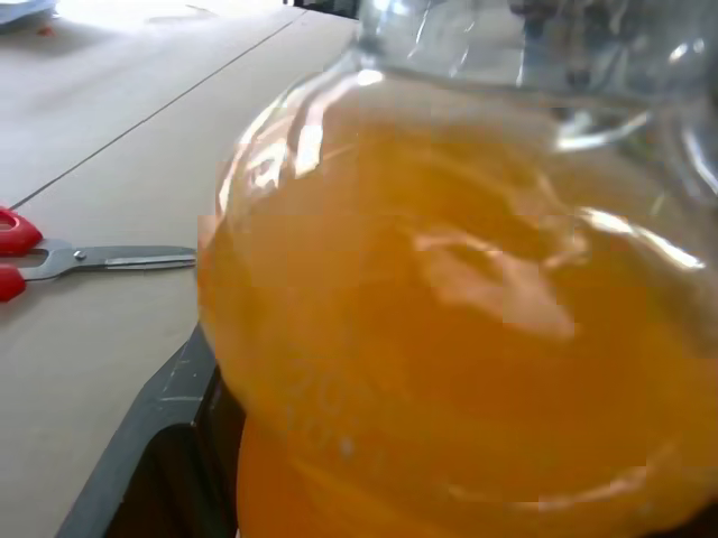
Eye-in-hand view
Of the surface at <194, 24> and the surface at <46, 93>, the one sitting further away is the surface at <194, 24>.
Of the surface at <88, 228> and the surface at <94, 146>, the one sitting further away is the surface at <94, 146>.
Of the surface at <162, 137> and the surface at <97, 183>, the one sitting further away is the surface at <162, 137>.
